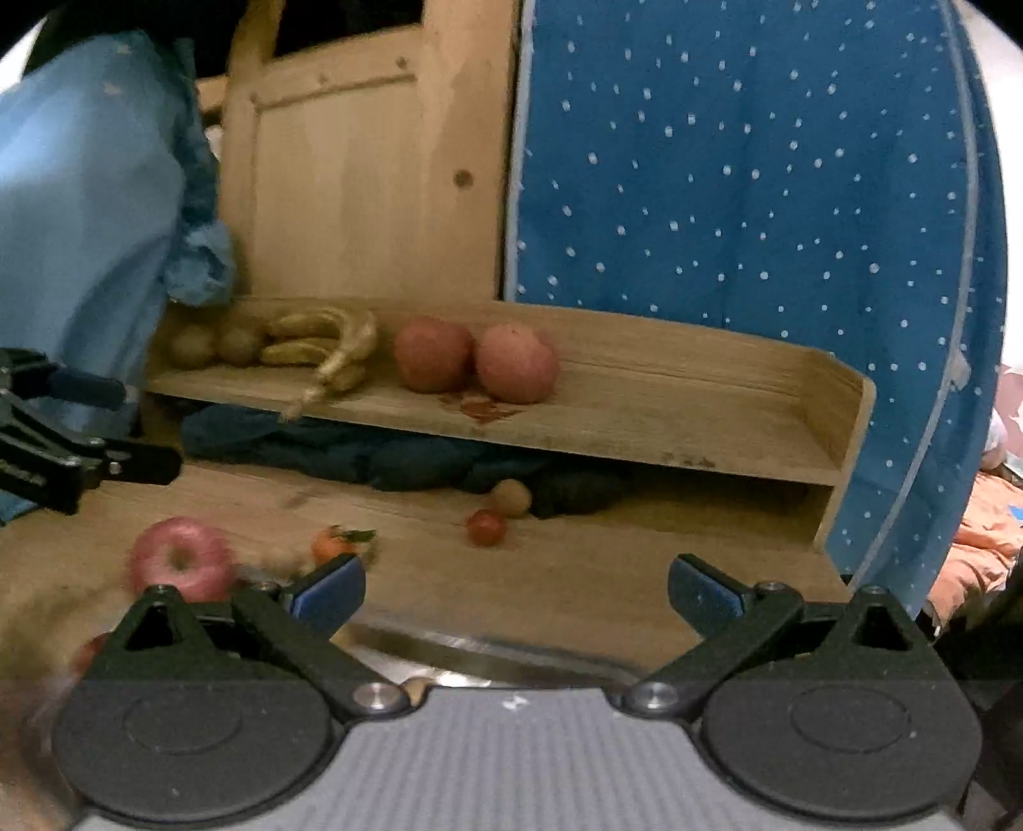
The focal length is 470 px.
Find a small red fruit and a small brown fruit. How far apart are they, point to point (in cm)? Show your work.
Small red fruit: at (485, 527), depth: about 31.5 cm
Small brown fruit: at (511, 497), depth: about 34.3 cm
Difference in the image plane: about 2.4 cm
Depth difference = 34.3 - 31.5 = 2.8 cm
Total distance = sqrt(difference in the image plane^2 + depth difference^2) = sqrt(2.4^2 + 2.8^2) = 3.7 cm
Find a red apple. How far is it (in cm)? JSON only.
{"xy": [182, 560], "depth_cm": 19.9}
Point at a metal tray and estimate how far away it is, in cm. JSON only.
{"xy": [485, 651], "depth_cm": 21.7}
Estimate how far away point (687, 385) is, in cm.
39.9
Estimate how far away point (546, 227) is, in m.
0.387
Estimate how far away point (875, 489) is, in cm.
36.8
